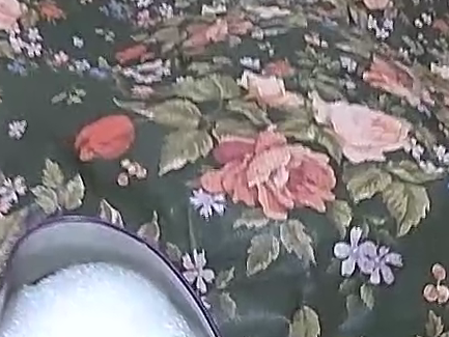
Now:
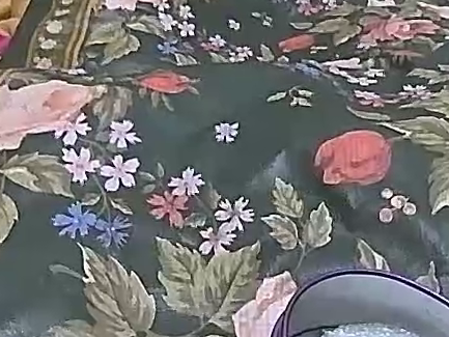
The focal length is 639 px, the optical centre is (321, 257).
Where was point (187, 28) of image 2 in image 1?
[34, 48]
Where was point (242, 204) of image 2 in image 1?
[19, 181]
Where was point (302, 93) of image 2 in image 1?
[78, 93]
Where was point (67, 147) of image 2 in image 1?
out of view
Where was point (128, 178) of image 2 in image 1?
out of view
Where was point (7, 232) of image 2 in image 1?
out of view
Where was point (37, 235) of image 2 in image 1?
out of view
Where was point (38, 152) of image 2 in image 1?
out of view
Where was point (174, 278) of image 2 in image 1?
out of view
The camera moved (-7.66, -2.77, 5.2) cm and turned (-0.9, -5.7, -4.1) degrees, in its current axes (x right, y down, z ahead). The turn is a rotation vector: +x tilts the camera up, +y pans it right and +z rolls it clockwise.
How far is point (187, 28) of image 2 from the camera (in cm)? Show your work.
Match in image 1: (34, 48)
Lens distortion: too large to triangulate
Depth ≈ 42.1 cm
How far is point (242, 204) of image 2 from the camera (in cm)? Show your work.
Match in image 1: (19, 181)
Lens distortion: too large to triangulate
Depth ≈ 21.7 cm
